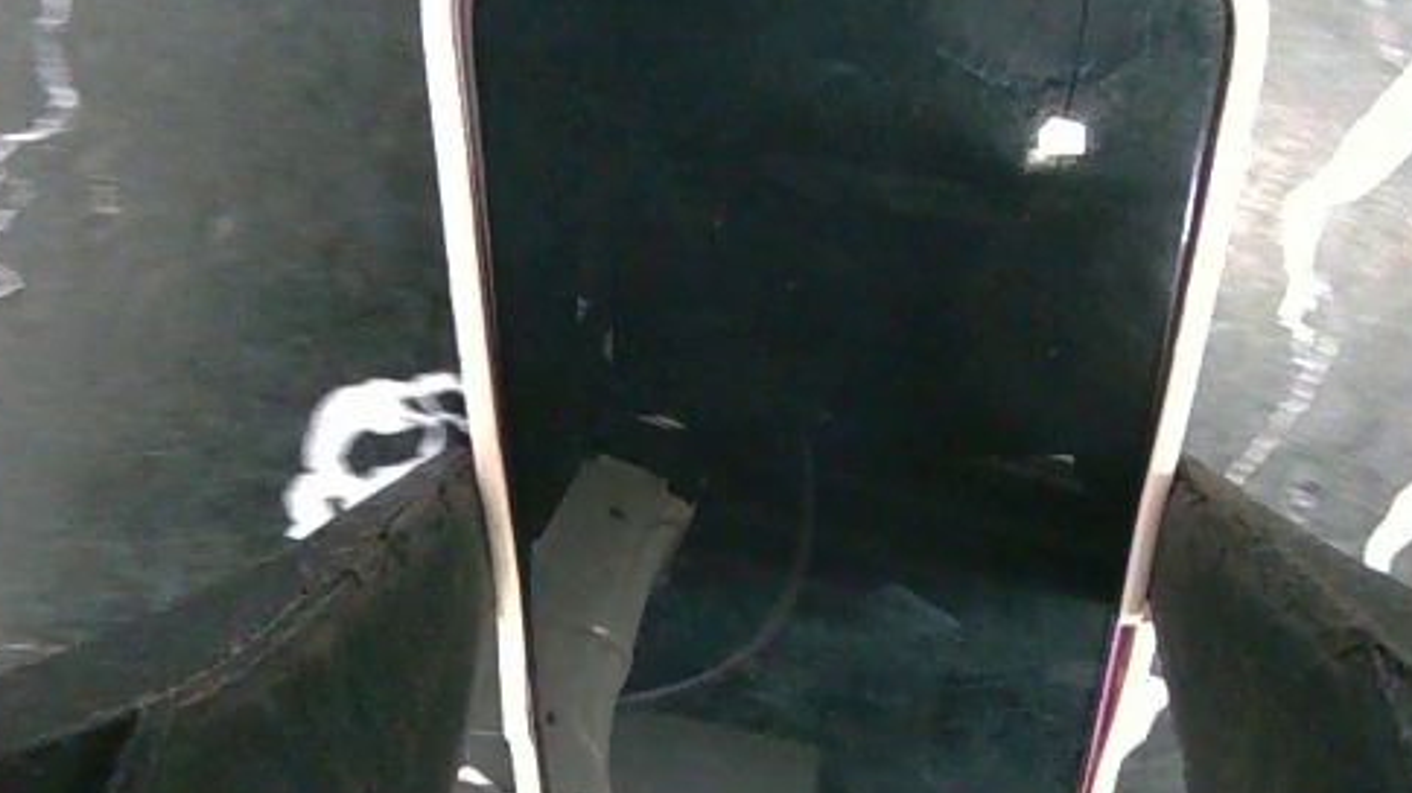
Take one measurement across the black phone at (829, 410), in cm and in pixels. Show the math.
Physical size ≈ 7.5 cm
Endpoints: (469, 398), (1183, 423)
Size in pixels = √((1183 − 469)² + (423 − 398)²) = 714 px
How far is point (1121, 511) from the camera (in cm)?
13.8
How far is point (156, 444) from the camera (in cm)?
14.3
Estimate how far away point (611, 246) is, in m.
0.123
